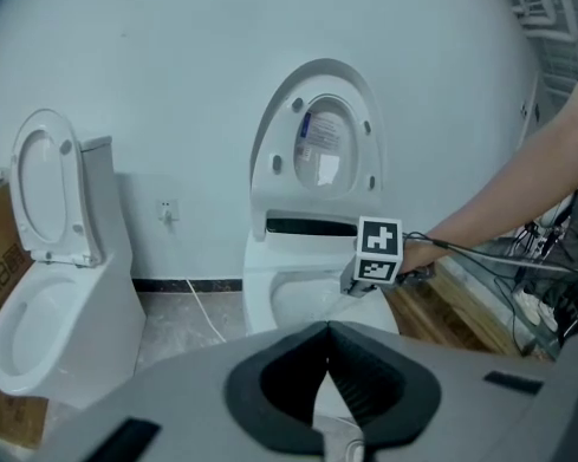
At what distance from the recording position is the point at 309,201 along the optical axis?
470 millimetres

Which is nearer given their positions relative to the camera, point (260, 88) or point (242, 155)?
point (260, 88)

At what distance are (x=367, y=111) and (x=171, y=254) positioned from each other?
2.949ft

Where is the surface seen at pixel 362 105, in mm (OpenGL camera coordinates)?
(211, 395, -457)

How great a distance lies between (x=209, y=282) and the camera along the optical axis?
81.7 cm

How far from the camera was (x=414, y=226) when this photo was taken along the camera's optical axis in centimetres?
89.3

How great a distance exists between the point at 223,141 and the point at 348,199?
43.0 cm

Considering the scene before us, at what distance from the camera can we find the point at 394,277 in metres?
0.225

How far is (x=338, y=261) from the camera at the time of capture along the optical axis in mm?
528

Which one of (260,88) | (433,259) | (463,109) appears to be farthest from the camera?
(463,109)

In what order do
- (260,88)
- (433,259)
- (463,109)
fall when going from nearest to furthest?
(433,259) → (260,88) → (463,109)

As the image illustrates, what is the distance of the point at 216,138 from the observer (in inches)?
20.91

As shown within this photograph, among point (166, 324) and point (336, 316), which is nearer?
point (336, 316)

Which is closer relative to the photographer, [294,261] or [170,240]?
[294,261]

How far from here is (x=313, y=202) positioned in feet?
1.551

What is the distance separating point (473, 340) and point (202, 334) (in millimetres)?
1262

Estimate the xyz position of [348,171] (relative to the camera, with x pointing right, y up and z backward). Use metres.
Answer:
(0.179, 0.187, -0.518)

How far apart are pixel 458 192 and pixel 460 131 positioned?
1.361 feet

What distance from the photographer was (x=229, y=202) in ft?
2.133

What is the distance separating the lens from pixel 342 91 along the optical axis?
0.440 metres

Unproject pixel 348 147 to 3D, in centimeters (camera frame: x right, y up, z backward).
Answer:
(17.7, 26.6, -50.7)

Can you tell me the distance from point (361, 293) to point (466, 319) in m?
0.848

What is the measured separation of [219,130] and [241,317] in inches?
29.03
